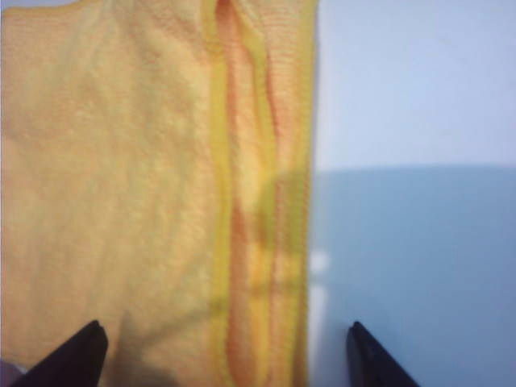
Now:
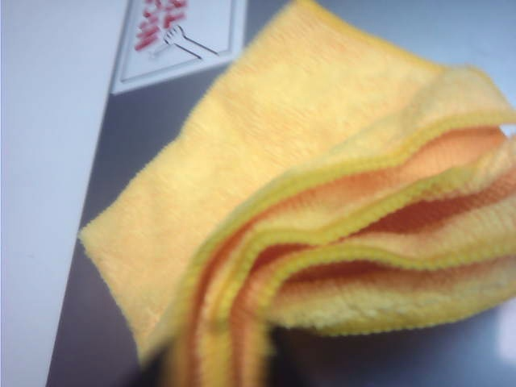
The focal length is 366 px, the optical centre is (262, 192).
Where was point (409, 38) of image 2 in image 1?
out of view
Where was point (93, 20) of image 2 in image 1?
out of view
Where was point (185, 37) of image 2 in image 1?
out of view
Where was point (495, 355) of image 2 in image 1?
out of view
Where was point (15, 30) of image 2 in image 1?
out of view
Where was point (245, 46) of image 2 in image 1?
out of view
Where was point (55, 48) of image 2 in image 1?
out of view
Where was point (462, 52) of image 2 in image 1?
out of view
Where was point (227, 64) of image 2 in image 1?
out of view
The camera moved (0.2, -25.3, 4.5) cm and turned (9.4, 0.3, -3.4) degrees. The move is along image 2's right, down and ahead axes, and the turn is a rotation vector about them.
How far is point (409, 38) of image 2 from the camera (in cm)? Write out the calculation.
In image 1: out of view, so can't triangulate
Depth by eye ≈ 16.2 cm
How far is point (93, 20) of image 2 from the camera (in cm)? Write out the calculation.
In image 1: out of view, so can't triangulate
Depth by eye ≈ 31.1 cm
